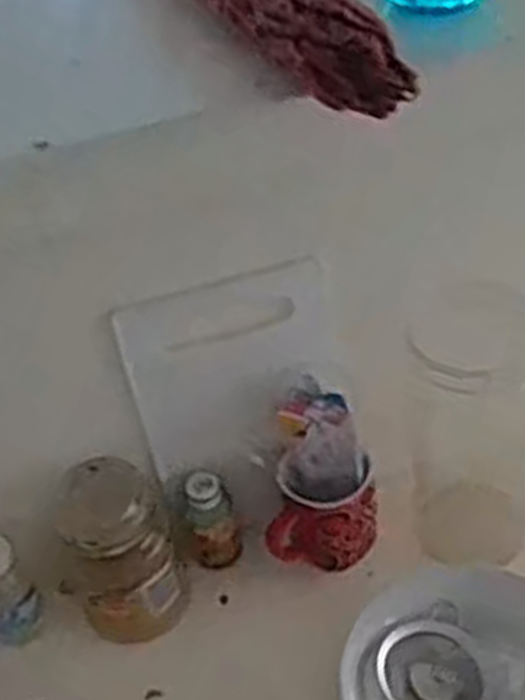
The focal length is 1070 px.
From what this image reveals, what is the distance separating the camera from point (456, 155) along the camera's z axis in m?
0.720

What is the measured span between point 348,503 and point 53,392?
0.713 feet

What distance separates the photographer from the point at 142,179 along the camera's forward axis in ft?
2.031

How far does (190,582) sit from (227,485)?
7.7 centimetres

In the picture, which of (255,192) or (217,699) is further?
(217,699)

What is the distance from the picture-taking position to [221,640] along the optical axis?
30.72 inches

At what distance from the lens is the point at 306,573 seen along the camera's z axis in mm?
797

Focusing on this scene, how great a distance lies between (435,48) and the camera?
662 mm

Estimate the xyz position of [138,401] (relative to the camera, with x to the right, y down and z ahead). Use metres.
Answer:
(-0.082, 0.034, 0.715)

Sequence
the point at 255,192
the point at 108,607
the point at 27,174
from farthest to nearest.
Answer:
the point at 108,607 → the point at 255,192 → the point at 27,174

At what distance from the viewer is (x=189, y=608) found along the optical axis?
79.0 centimetres

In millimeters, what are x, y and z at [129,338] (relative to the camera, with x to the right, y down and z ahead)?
(-84, -7, 684)

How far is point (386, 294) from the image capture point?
71.7 centimetres

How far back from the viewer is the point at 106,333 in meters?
0.678

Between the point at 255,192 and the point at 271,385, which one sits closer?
the point at 255,192

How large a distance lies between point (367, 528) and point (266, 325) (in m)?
0.179

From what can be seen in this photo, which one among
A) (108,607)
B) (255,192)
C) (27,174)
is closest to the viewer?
(27,174)

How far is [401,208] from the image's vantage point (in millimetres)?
700

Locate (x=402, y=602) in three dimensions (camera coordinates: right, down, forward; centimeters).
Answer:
(9.5, 17.1, 71.1)

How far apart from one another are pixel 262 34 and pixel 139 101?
0.101 m

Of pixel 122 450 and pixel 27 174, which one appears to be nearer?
pixel 27 174

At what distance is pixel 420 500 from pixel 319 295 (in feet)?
0.601

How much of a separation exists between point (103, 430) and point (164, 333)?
8.5cm
